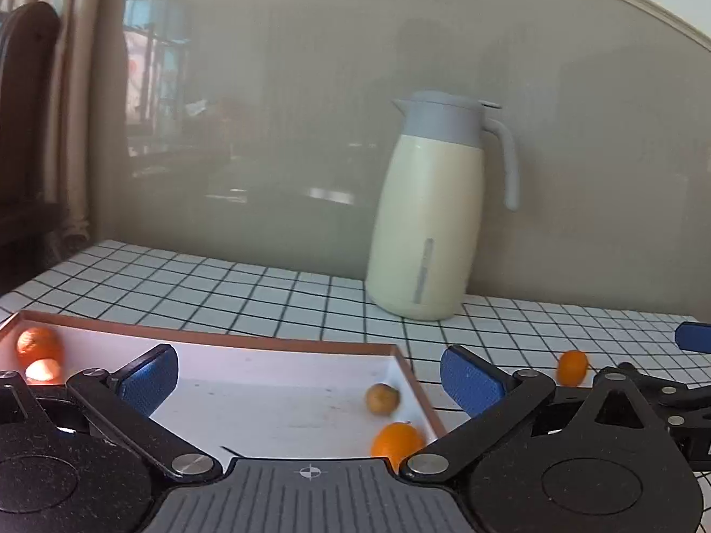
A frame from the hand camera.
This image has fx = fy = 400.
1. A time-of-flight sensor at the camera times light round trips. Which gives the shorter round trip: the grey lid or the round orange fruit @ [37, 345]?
The round orange fruit.
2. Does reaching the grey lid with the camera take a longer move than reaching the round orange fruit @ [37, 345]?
Yes.
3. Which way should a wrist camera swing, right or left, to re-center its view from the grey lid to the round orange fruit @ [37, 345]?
Left.
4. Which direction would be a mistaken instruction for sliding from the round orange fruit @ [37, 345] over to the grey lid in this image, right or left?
Left.
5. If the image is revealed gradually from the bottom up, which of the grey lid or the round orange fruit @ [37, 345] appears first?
The round orange fruit.
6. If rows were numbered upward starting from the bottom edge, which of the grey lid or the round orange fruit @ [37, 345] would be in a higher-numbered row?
The grey lid.
